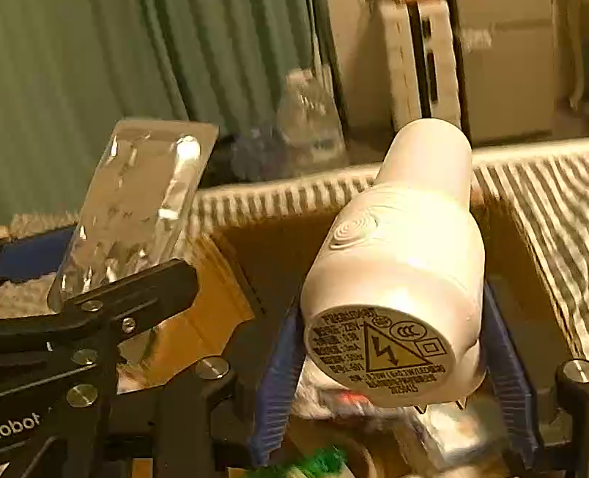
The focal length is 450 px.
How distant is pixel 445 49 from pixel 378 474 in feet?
5.12

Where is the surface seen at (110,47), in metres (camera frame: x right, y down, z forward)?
(-0.844, -0.782, 1.744)

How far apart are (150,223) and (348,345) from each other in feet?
0.32

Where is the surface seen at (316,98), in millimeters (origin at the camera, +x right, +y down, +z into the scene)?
(71, -512, 1604)

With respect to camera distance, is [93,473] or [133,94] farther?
[133,94]

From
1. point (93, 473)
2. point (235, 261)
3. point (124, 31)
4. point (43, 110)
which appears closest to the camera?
point (93, 473)

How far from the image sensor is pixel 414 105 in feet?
5.39

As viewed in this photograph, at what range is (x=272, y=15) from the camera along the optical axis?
75.29 inches

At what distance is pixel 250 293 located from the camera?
0.37 m

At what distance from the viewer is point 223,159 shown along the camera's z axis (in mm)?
2082

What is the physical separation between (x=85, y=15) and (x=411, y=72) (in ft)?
4.42

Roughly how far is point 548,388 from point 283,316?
5.7 centimetres

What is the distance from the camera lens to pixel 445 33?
57.30 inches

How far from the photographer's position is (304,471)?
0.905 feet

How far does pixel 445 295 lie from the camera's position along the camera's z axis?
0.292 ft

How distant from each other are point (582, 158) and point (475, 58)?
1191 millimetres

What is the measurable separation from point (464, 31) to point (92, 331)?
1.67m

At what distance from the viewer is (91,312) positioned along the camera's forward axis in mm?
128

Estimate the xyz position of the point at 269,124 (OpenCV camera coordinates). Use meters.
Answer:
(-0.115, -0.484, 1.893)

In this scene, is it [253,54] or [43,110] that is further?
[253,54]

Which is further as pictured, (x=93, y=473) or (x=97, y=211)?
(x=97, y=211)

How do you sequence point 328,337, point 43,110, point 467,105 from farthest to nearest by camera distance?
point 467,105, point 43,110, point 328,337

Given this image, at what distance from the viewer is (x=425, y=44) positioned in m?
1.49
